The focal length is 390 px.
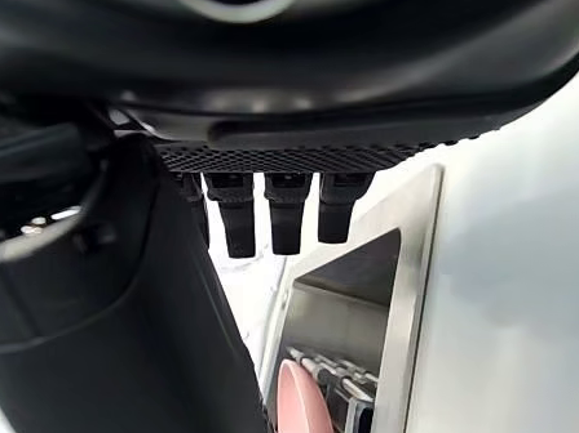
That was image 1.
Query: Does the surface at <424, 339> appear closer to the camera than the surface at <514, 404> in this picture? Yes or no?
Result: no
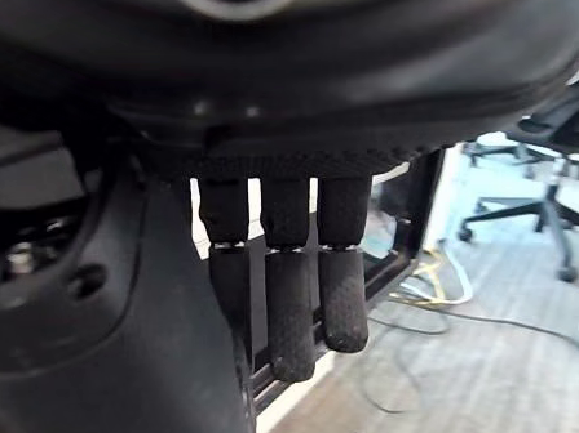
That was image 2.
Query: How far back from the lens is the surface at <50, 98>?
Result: 5.3 cm
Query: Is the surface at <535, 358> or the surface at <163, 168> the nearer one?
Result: the surface at <163, 168>
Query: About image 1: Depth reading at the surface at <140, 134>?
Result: 6.2 cm
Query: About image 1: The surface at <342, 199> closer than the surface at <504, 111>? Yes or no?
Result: no
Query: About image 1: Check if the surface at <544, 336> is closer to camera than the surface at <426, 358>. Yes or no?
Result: yes
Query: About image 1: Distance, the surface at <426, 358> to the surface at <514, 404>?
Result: 3.9 cm
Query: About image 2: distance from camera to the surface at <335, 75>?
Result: 5.5 cm
